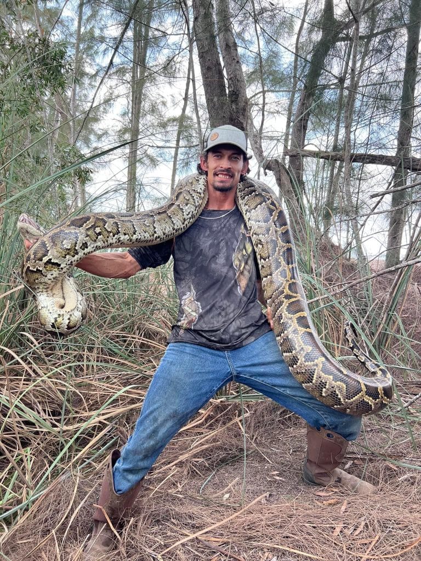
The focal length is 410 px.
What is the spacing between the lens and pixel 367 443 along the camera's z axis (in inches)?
139

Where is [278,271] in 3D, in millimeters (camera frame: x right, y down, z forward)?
(603, -80, 3619)

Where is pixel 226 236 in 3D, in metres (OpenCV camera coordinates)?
(0.14, -0.38, 3.51)

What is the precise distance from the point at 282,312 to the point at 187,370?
3.09 ft

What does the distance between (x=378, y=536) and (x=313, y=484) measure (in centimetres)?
81

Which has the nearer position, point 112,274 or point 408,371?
point 112,274

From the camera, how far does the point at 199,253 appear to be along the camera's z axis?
3459 mm

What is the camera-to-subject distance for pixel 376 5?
4.67m

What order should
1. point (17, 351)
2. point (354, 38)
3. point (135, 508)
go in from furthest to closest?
point (354, 38) > point (17, 351) > point (135, 508)

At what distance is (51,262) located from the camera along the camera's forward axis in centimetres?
287

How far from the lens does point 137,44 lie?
20.2ft

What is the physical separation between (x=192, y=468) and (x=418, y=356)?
2487 millimetres

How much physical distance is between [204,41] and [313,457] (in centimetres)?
573

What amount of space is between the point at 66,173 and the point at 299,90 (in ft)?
11.5

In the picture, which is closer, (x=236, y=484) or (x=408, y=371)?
(x=236, y=484)

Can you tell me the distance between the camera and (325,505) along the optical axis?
285 centimetres

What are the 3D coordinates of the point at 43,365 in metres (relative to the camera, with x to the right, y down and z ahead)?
(-1.56, 0.79, 3.81)

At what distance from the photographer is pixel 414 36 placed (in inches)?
183

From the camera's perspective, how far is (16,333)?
378cm

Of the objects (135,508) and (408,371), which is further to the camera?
(408,371)

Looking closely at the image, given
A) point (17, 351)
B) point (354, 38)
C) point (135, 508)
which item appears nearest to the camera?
point (135, 508)

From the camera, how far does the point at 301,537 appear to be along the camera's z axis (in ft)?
8.11

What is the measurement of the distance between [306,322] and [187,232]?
50.3 inches
